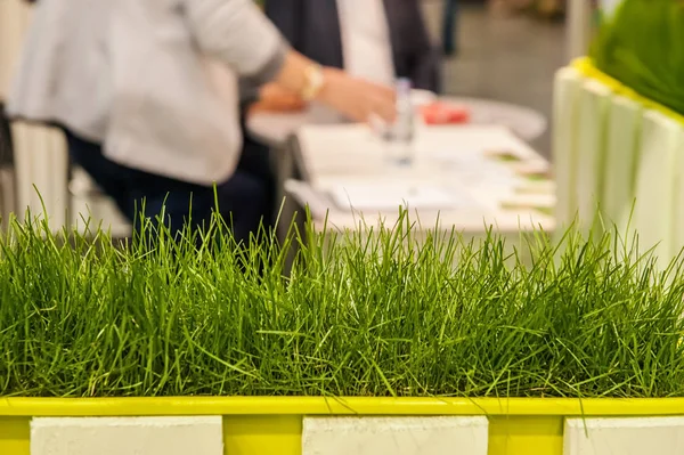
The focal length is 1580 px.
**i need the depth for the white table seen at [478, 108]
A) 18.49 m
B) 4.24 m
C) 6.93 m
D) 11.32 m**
B

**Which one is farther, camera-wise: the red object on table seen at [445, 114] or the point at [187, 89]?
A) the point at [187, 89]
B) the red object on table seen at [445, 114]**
B

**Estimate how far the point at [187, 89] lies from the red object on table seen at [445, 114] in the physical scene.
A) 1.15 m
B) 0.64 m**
A

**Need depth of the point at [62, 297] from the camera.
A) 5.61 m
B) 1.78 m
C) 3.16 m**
B

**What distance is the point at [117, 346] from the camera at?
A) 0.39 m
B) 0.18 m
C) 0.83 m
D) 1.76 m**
D

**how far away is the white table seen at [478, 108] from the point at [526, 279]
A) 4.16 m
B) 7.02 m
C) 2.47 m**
C

